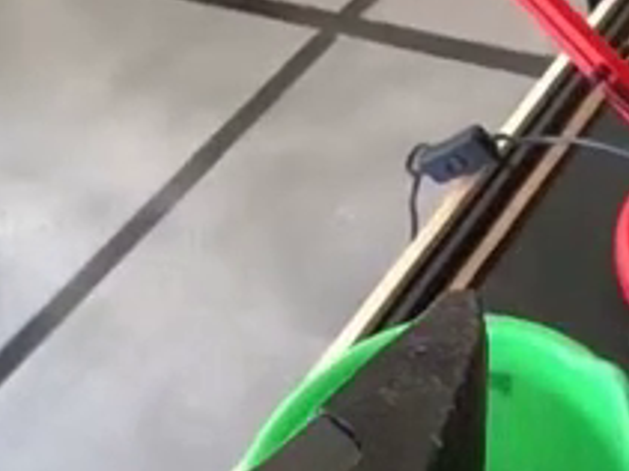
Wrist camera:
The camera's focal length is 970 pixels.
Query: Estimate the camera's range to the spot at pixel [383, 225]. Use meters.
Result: 1.9 metres
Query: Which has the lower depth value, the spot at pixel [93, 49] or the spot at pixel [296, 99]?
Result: the spot at pixel [296, 99]
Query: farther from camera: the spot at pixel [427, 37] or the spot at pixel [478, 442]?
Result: the spot at pixel [427, 37]
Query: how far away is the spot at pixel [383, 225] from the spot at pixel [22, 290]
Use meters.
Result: 0.8 metres
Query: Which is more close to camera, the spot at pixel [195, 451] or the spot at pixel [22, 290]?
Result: the spot at pixel [195, 451]
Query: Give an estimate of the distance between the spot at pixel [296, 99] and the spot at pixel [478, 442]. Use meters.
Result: 2.3 metres
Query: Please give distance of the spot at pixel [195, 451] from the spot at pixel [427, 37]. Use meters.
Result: 1.1 metres
